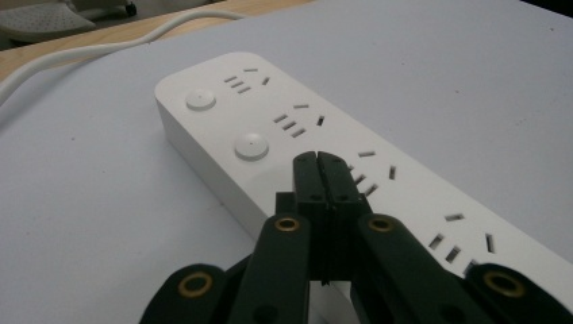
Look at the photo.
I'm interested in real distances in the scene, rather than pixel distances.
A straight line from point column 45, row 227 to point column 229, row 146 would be 9cm long.
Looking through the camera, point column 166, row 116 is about 15cm away.
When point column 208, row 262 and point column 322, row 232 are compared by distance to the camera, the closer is point column 322, row 232.
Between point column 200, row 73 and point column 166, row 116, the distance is 3cm.
